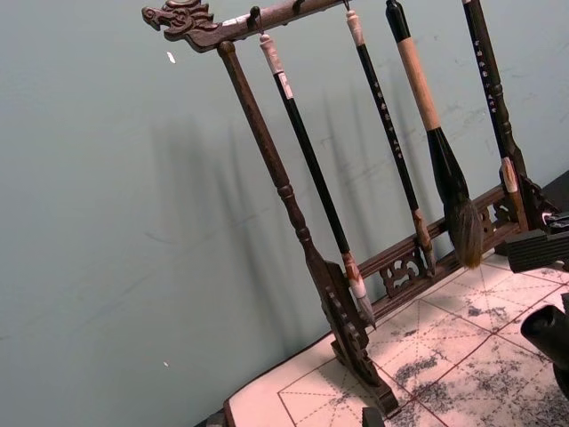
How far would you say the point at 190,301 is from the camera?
377 millimetres

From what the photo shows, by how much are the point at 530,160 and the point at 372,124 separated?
0.858ft

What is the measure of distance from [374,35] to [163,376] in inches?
17.64

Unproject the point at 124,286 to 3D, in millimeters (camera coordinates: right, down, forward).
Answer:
(-164, 79, 353)

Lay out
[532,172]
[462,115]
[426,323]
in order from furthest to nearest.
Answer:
[532,172] > [462,115] > [426,323]

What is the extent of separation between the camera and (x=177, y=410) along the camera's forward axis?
0.387m

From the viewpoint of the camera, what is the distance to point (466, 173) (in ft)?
1.525

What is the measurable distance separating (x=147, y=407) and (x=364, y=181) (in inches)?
13.88

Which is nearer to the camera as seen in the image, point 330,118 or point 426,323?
point 426,323

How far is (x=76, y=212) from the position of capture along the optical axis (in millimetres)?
329

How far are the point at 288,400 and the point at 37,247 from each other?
0.870 feet

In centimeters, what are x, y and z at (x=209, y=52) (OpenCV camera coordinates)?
(-7.6, -15.3, 34.4)

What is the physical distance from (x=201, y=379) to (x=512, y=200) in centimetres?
37.6

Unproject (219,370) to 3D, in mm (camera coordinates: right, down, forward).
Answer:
(-76, 184, 396)

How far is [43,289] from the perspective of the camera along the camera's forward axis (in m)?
0.329

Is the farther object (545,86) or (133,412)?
(545,86)

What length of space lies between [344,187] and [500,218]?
0.165 meters

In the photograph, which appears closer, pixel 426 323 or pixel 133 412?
pixel 426 323

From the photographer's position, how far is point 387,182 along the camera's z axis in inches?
17.00

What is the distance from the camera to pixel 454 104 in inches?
17.54

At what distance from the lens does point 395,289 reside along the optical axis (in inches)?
11.98

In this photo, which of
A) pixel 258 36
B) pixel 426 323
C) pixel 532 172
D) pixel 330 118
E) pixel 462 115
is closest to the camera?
pixel 426 323

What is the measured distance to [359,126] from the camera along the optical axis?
1.344 ft
